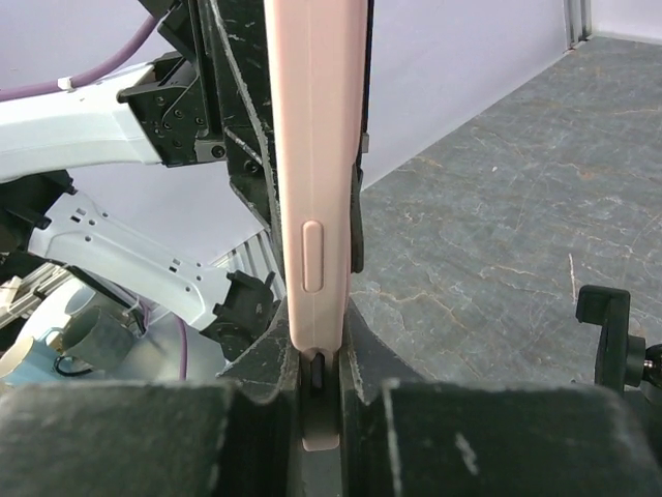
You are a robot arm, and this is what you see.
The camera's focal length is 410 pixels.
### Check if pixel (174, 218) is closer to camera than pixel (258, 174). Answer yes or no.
No.

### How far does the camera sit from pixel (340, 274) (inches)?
About 3.3 in.

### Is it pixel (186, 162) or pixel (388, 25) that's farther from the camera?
Pixel (388, 25).

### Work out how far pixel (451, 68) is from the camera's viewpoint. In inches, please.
About 29.4 in.

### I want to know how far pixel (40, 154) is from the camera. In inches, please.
About 12.2 in.

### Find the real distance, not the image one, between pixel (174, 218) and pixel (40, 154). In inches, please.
About 17.4 in.

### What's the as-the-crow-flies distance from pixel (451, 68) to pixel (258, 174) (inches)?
About 27.8 in.

